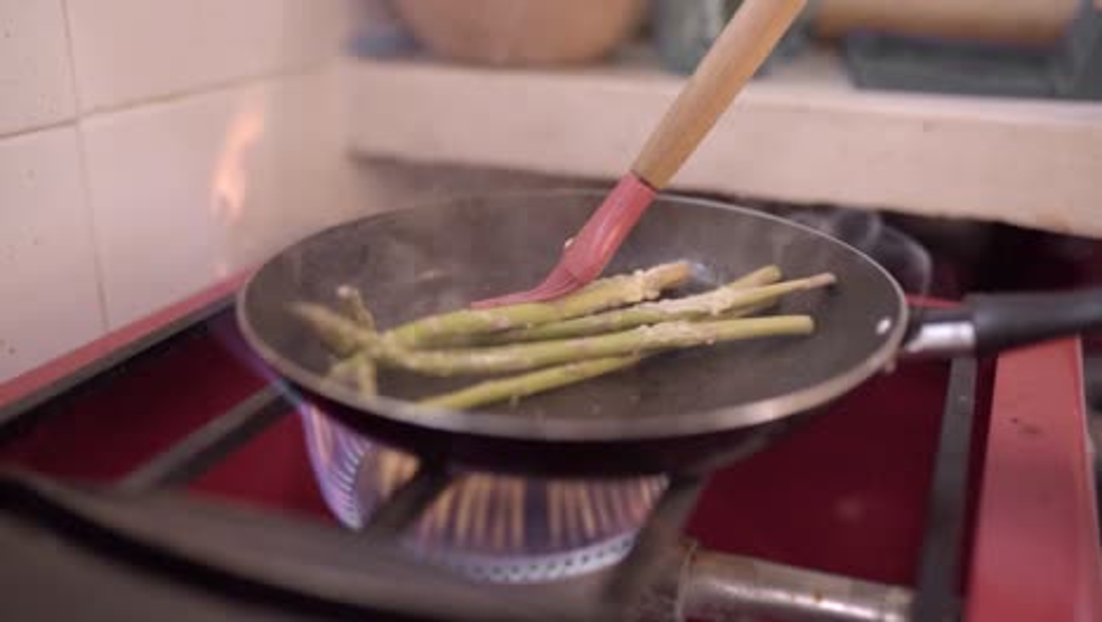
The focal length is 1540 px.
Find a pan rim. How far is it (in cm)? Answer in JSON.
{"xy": [585, 425], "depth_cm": 49.9}
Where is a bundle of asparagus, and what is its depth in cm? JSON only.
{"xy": [552, 333], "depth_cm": 61.8}
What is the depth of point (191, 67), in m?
0.730
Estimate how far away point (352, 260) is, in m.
0.663
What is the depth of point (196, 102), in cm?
73.6
